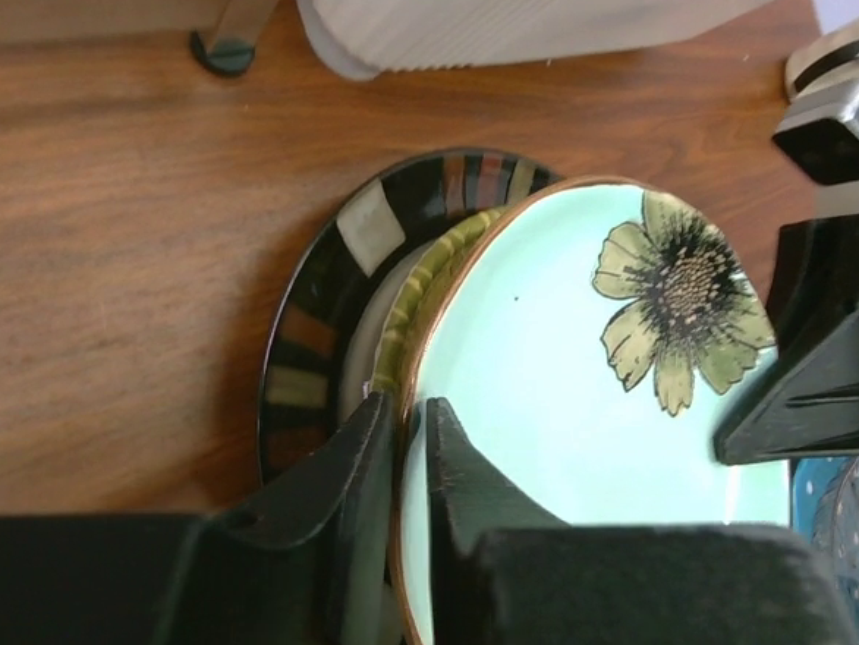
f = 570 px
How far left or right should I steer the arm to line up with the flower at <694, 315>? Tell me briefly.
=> Looks like 4.3 inches right.
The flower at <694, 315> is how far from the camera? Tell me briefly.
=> Roughly 9.0 inches.
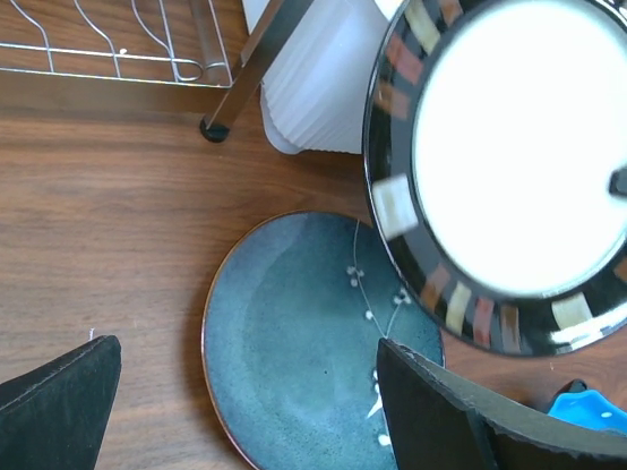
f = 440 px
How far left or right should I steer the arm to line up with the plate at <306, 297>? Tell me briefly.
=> Looks like 1.4 inches right.
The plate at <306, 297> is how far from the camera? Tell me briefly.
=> Roughly 13.3 inches.
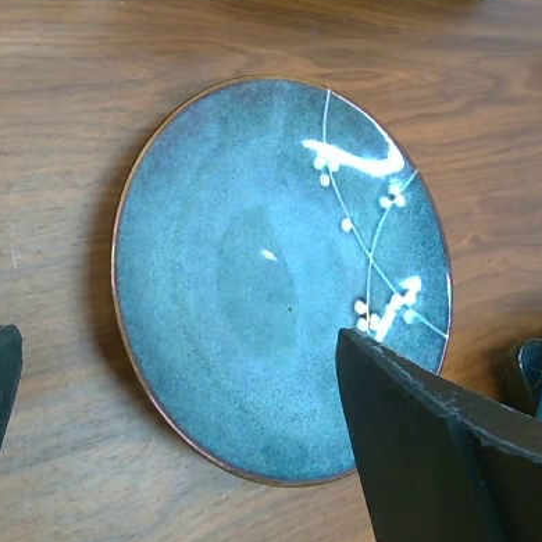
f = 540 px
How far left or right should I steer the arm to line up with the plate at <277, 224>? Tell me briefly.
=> Looks like 1.8 inches right.
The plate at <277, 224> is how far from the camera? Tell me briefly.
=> Roughly 11.6 inches.
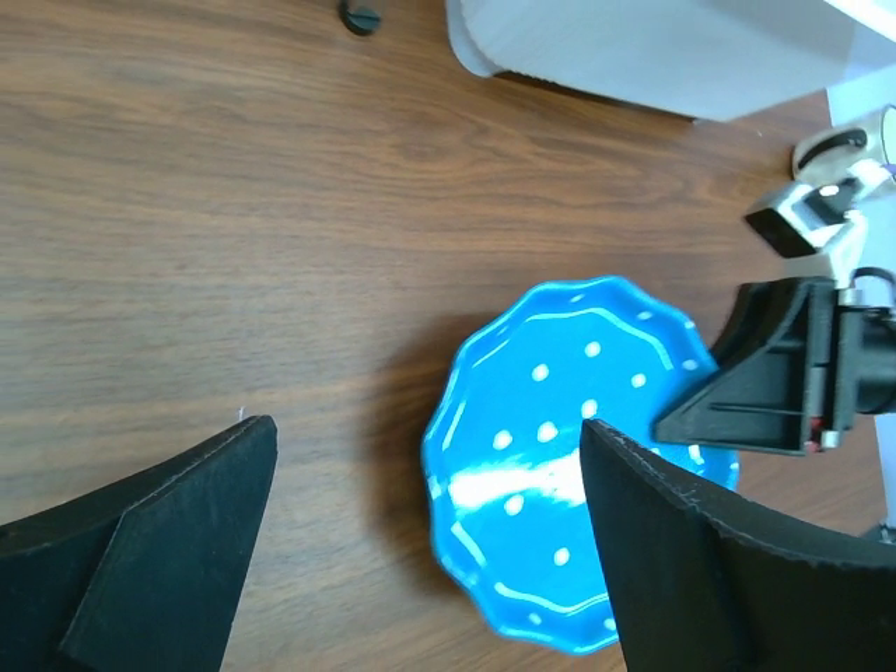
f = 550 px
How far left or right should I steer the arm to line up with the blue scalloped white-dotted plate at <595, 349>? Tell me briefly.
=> Looks like 3.4 inches right.
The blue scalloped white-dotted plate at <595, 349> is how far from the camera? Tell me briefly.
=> Roughly 12.2 inches.
